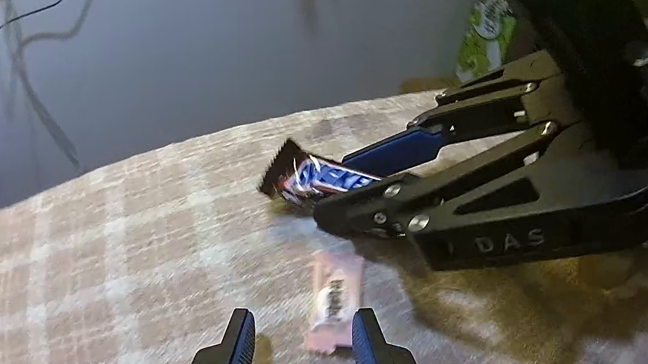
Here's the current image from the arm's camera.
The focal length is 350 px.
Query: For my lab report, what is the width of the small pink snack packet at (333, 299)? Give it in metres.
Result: 0.021 metres
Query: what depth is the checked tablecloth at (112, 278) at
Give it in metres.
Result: 0.148 metres
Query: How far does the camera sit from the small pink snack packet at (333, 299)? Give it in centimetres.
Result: 14.6 centimetres
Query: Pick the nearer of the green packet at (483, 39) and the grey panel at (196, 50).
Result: the grey panel
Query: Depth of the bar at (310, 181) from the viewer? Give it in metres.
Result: 0.167 metres
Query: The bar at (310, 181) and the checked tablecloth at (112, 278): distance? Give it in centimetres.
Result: 10.7 centimetres
